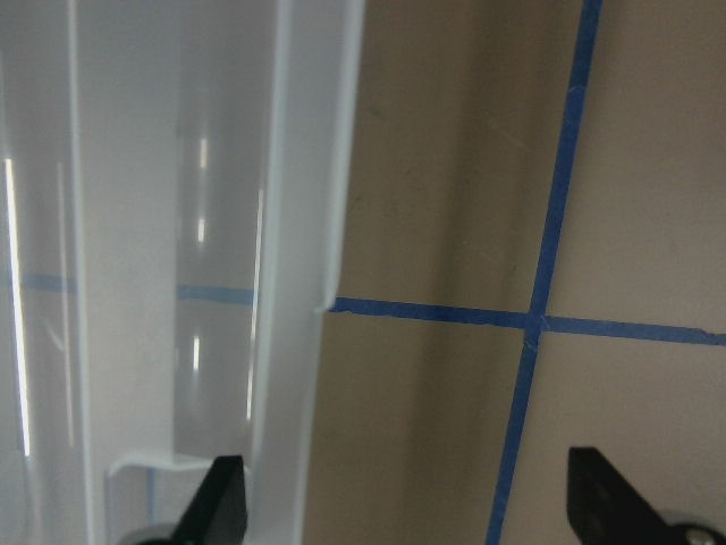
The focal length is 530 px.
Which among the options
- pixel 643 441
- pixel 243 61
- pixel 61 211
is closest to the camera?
pixel 243 61

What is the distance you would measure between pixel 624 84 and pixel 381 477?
0.920 feet

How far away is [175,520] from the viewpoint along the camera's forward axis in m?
0.365

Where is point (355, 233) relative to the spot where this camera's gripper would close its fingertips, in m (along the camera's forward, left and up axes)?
(0.149, 0.017, 0.081)

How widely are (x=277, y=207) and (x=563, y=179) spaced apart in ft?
0.537

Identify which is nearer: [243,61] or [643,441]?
[243,61]

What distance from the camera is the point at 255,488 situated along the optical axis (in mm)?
358

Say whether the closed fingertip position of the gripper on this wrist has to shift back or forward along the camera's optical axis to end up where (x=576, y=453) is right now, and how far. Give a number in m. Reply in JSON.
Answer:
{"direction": "back", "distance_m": 0.020}

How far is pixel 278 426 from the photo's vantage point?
0.344 meters

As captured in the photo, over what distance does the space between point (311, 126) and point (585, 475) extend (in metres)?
0.224

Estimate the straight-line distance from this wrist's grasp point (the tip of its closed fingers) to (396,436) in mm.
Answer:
192

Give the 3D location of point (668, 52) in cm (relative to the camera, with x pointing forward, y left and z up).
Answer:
(28.0, -16.2, 11.7)

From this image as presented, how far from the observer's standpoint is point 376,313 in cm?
32.2

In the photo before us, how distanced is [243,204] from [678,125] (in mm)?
248

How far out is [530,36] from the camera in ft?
0.916

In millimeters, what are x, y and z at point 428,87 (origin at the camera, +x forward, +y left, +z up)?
(287, -34, 100)

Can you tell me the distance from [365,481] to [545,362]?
14.2cm

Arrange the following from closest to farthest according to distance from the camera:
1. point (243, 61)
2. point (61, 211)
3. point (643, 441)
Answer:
point (243, 61)
point (61, 211)
point (643, 441)

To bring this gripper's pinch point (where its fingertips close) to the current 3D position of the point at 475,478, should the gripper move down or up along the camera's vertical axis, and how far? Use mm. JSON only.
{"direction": "down", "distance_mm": 80}

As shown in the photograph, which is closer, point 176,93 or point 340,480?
point 176,93

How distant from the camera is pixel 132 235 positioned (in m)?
0.310

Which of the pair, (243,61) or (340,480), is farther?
(340,480)

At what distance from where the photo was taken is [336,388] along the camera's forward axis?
0.336 meters

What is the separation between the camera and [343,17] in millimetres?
277

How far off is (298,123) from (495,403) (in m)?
0.210

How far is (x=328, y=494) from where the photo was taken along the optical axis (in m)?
0.358

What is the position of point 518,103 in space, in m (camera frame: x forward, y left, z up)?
(0.288, -0.084, 0.092)
